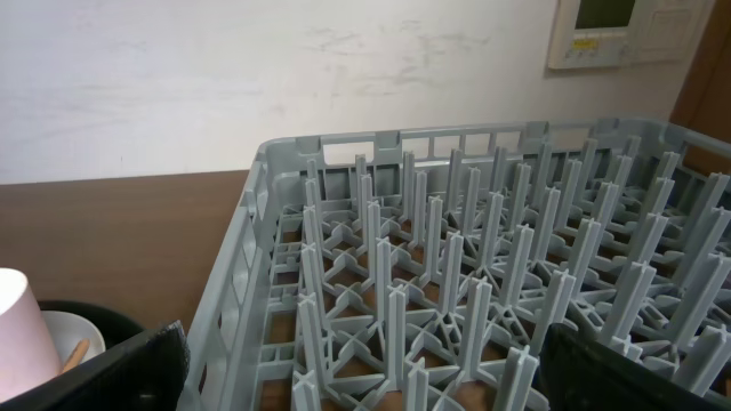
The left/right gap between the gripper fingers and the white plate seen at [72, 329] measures 22.4 centimeters left.
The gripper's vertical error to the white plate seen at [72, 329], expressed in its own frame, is 13.3 centimeters down.
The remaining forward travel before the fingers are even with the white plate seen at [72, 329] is 14.3 centimeters.
